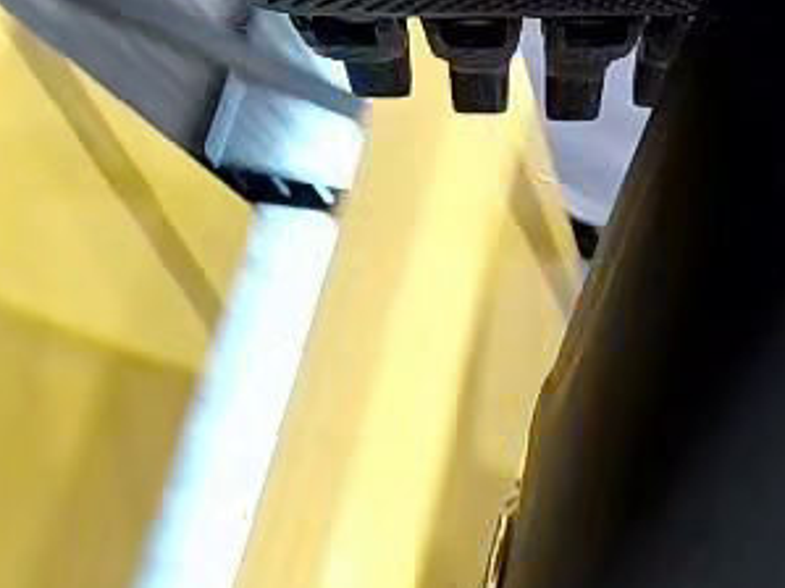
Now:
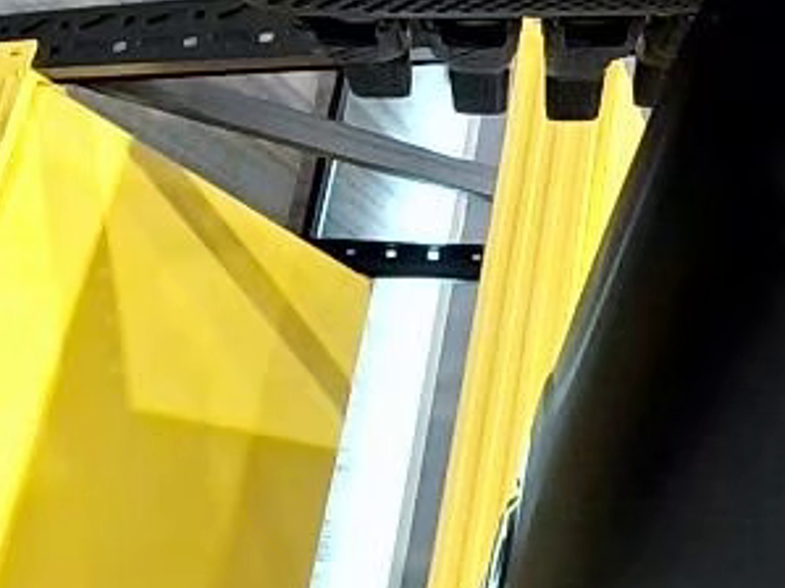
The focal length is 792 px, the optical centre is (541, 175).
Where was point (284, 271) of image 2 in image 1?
[167, 186]
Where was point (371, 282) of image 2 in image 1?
[252, 208]
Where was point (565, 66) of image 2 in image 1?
on the gripper
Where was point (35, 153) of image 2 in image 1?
out of view
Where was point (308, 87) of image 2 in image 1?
[218, 9]
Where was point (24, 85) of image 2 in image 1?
out of view
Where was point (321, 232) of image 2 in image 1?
[213, 158]
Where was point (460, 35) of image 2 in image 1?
on the gripper
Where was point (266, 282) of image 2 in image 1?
[145, 193]
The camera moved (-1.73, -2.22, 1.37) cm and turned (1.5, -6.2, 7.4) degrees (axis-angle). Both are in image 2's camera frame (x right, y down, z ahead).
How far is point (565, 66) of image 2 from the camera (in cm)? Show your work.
Match in image 1: it moves with the camera, so can't triangulate
Depth ≈ 16.3 cm
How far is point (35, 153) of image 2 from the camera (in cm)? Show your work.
Match in image 1: out of view, so can't triangulate
Depth ≈ 52.1 cm
